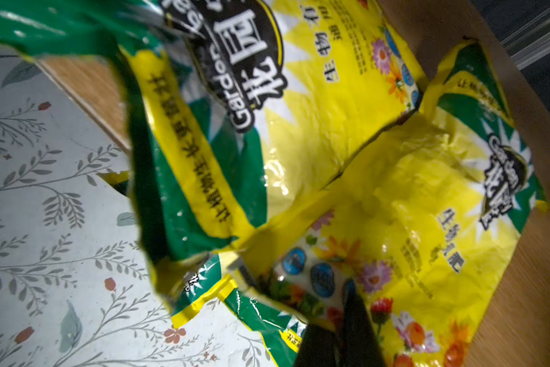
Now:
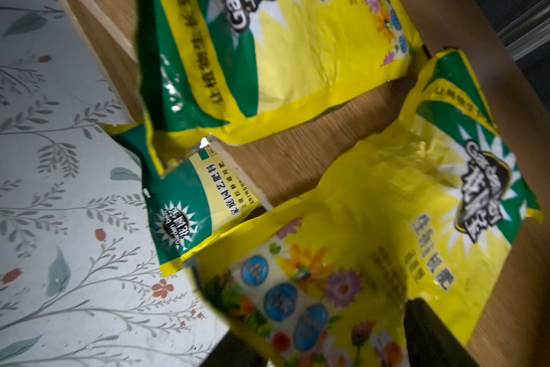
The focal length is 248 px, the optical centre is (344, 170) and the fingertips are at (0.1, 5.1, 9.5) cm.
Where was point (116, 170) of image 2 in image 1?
[123, 215]
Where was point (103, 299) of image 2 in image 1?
[116, 350]
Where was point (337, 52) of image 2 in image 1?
[348, 131]
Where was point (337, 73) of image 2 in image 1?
[348, 151]
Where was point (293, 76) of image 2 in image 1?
[303, 172]
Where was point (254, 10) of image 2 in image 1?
[258, 108]
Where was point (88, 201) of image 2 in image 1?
[96, 250]
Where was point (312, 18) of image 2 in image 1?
[321, 103]
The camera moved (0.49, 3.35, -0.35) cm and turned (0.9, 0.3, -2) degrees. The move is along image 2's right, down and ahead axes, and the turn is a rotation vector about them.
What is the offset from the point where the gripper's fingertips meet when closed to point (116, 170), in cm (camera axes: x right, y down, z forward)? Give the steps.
Match in image 1: (123, 215)
Lens distortion: small
Corrected for the turn = (123, 215) rotated by (-0.9, -0.3, 2) degrees = (119, 211)
Parallax in y = 211 - 170 = 41 px
Pixels from centre = 211 - 170 = 41 px
Depth = (focal length * move down - pixels from centre * move ahead) / parallax = (248 * 3.35 - 41 * (-0.35)) / 41 = (830.8 - (-14.35)) / 41 = 845.15 / 41 = 20.6 cm
Right of the camera = (x - centre x) * depth / focal length = (116 - 344) * 20.6 / 248 = -18.9 cm
Down from the camera = (y - centre y) * depth / focal length = (170 - 170) * 20.6 / 248 = 0.0 cm
From the fingertips = (right, down, depth) - fingertips = (-18.9, 0.0, 20.6) - (0.1, 5.1, 9.5) = (-19.0, -5.1, 11.1) cm
Between the fingers? no
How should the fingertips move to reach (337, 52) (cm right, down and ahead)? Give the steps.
Match in image 1: (348, 131)
Lens distortion: small
Corrected for the turn = (348, 131) rotated by (-0.9, -0.3, 2) degrees = (348, 135)
Parallax in y = 135 - 52 = 83 px
Pixels from centre = 135 - 170 = -35 px
Depth = (focal length * move down - pixels from centre * move ahead) / parallax = (248 * 3.35 - (-35) * (-0.35)) / 83 = (830.8 - 12.25) / 83 = 818.55 / 83 = 9.9 cm
Right of the camera ≈ -0.3 cm
Down from the camera ≈ -4.4 cm
From the fingertips = (right, down, depth) - fingertips = (-0.3, -4.4, 9.9) - (0.1, 5.1, 9.5) = (-0.4, -9.5, 0.4) cm
Between the fingers? no
